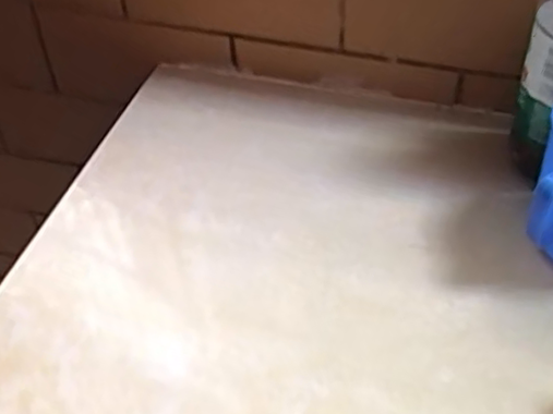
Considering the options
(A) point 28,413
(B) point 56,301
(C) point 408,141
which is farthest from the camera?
(C) point 408,141

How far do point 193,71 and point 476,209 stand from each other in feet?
0.937

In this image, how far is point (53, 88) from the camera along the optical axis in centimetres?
71.7

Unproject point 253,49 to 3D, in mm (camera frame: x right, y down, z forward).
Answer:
(-20, -137, 616)

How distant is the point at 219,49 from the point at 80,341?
0.291m

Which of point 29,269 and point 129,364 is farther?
point 29,269

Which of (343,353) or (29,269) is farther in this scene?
(29,269)

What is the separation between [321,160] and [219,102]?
0.120 meters

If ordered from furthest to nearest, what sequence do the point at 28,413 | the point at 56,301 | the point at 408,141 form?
the point at 408,141
the point at 56,301
the point at 28,413

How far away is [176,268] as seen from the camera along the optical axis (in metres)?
0.491

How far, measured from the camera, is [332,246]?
49.1cm

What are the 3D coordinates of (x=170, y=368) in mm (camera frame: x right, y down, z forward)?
(-63, 97, 434)

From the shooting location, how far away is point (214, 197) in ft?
1.760

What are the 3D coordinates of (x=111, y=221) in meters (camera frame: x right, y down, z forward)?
(-0.119, 0.011, 0.523)

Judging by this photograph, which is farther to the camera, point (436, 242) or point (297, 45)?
point (297, 45)

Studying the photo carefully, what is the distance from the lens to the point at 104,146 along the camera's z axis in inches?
23.13

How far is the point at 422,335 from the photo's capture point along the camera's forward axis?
439 mm

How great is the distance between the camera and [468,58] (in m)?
0.603

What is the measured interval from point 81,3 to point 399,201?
13.06 inches

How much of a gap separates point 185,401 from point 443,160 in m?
0.268

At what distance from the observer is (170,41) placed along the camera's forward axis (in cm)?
63.1

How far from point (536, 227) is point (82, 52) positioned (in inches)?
17.38

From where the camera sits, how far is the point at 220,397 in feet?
1.378
